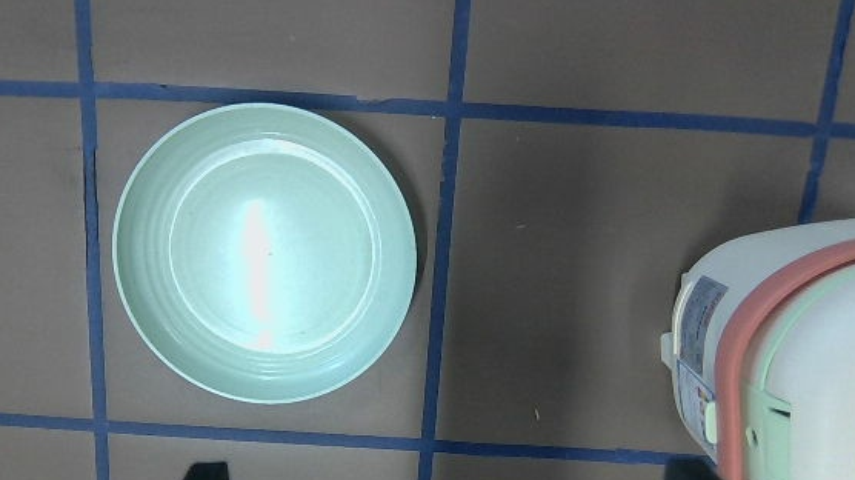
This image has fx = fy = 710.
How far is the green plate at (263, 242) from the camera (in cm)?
47.9
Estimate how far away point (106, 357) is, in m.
0.51
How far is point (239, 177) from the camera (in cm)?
48.0
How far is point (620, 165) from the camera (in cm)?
47.7
